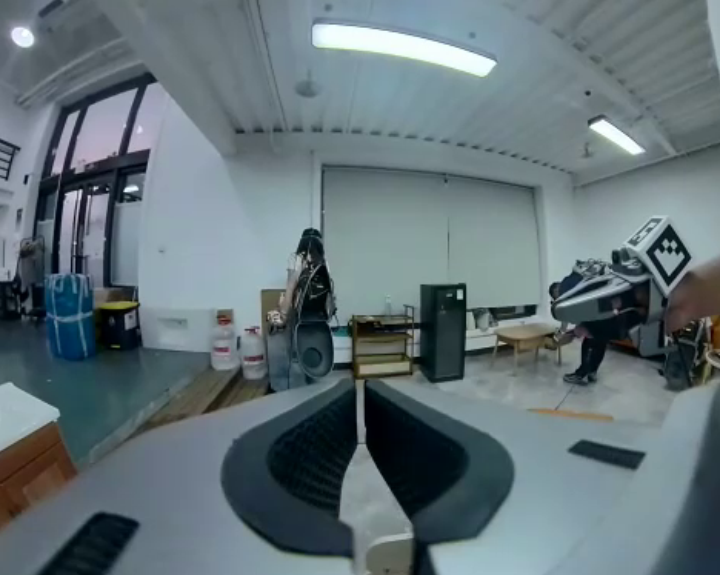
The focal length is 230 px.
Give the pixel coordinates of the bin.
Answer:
[388,571]

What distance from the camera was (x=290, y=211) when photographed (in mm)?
2661

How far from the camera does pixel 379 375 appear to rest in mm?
2614

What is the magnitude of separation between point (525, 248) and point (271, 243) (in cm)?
391.8

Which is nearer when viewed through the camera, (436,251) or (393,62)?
(393,62)

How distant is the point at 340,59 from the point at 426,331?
2.861 metres

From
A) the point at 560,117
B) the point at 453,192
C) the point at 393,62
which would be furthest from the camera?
the point at 453,192

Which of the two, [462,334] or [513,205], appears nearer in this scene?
[462,334]

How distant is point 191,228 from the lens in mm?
2474

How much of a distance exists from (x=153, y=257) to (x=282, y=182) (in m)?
1.960

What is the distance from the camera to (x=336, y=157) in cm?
272.4

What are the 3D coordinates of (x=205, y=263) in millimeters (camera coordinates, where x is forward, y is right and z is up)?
(2519, -1880, 264)

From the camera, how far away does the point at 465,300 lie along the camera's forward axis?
2.420 m

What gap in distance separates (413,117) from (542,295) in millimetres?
3519

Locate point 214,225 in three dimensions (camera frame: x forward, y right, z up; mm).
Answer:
(2518, -1788, 740)

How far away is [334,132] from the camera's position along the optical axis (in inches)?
103.47

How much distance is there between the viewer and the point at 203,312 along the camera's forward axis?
235.6cm

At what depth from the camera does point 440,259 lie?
3.140m
